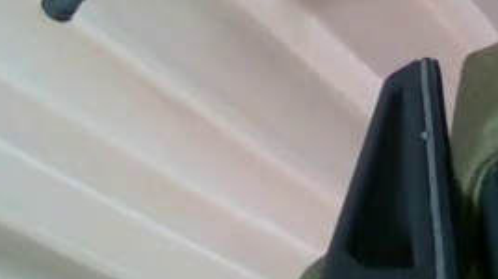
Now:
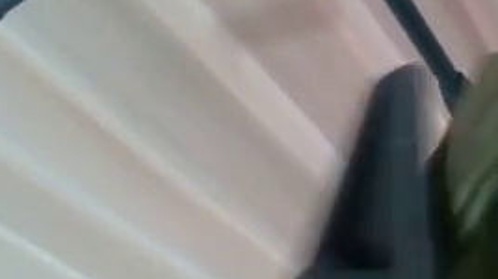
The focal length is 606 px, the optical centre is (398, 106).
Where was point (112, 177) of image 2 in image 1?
[198, 152]
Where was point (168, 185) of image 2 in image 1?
[251, 156]
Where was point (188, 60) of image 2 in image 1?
[258, 31]
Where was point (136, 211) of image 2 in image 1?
[224, 183]
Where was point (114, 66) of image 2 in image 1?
[187, 44]
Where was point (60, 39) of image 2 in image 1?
[133, 23]
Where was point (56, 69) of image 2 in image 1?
[133, 53]
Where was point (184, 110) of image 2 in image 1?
[260, 81]
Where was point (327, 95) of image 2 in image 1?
[402, 54]
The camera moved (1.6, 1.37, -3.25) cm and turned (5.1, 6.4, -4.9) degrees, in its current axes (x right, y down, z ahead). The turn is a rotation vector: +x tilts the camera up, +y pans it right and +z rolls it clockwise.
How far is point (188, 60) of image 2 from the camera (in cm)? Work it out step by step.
In image 1: (258, 31)
Lens distortion: small
Without the rotation = (258, 31) rotated by (-5.1, -6.4, 4.9) degrees = (191, 69)
Shift in y = 69 − 60 = 9 px, too small to triangulate
Estimated depth ≈ 84.4 cm
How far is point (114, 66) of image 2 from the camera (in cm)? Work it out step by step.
In image 1: (187, 44)
Lens distortion: small
Without the rotation = (187, 44) rotated by (-5.1, -6.4, 4.9) degrees = (114, 75)
Shift in y = 75 − 66 = 9 px, too small to triangulate
Estimated depth ≈ 83.1 cm
